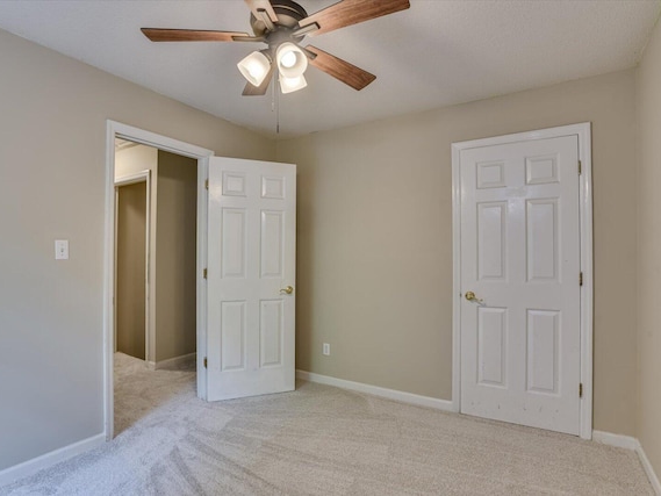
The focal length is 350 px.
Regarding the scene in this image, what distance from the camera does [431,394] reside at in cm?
289

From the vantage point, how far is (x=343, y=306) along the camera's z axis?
3.32 meters

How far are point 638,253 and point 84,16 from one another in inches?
133

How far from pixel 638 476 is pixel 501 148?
2.14 meters

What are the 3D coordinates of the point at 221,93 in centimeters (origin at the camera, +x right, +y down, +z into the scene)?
(-81, -115, 261)

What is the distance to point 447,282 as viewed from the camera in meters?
2.85

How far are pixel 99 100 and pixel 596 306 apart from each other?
3496 mm

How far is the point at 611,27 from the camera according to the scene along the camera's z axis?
1880mm

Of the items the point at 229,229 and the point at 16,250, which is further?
the point at 229,229

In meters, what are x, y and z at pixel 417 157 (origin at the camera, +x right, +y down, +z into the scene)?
(0.72, -0.75, 2.98)

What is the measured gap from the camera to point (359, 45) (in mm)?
2006

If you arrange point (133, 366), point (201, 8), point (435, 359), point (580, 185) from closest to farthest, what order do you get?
point (201, 8), point (580, 185), point (435, 359), point (133, 366)

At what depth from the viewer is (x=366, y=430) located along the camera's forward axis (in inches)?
97.5

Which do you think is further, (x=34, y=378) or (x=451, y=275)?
(x=451, y=275)

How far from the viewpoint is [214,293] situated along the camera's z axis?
2920 millimetres

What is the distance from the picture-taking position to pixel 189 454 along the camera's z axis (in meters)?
2.12

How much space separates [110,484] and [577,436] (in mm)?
2850

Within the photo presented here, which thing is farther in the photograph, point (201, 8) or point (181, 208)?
point (181, 208)

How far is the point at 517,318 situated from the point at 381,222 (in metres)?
1.27

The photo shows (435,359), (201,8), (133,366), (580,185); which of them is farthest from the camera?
(133,366)

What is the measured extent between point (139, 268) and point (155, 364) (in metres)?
1.17

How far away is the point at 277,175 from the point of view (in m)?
3.16

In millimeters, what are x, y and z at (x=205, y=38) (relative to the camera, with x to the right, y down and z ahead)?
(-542, -901, 1511)
